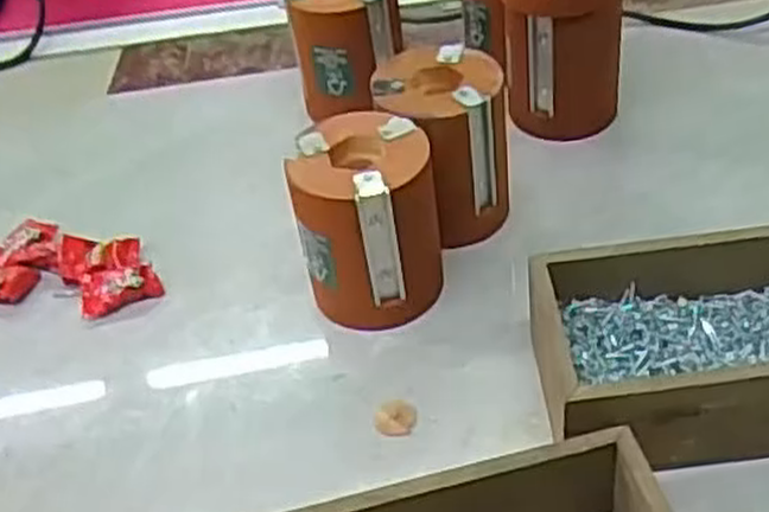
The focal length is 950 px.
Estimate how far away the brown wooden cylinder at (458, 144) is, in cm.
58.5
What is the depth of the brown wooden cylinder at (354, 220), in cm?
53.6
